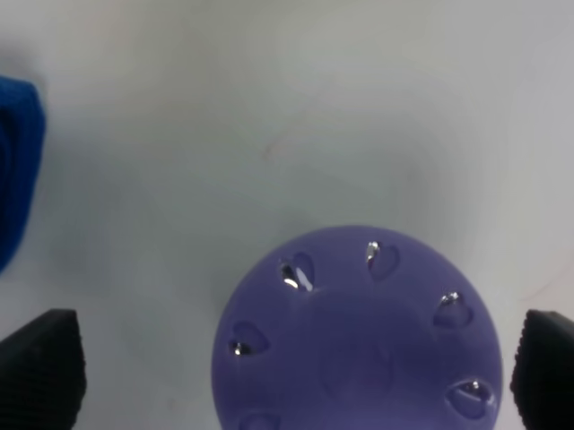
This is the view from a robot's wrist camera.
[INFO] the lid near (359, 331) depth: 5.3 inches
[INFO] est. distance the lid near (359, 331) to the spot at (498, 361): 1.4 inches
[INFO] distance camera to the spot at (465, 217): 7.5 inches
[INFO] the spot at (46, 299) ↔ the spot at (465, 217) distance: 5.8 inches
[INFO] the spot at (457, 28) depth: 7.9 inches
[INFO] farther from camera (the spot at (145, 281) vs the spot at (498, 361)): The spot at (145, 281)
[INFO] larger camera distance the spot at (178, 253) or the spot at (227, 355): The spot at (178, 253)
